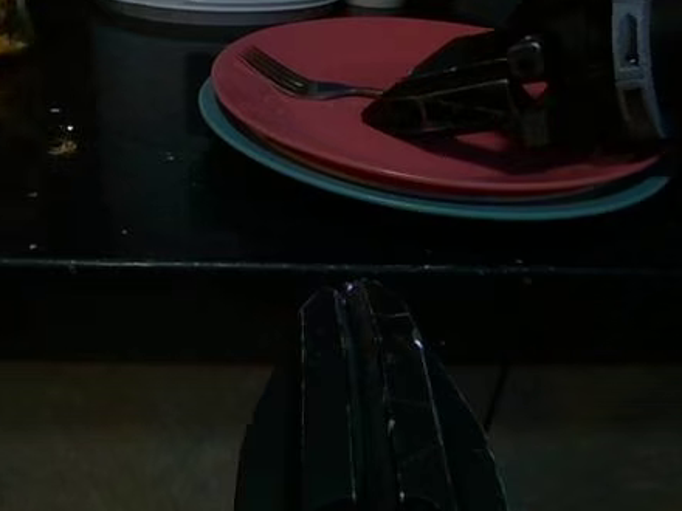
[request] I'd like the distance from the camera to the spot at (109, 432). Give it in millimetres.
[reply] 278 mm.
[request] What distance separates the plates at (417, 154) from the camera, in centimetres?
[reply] 27 cm.
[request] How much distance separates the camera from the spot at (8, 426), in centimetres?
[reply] 27 cm.
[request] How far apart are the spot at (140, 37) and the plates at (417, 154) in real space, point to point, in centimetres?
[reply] 27 cm.
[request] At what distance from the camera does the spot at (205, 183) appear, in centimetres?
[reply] 26 cm.
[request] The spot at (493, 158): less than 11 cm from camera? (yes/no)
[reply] No.
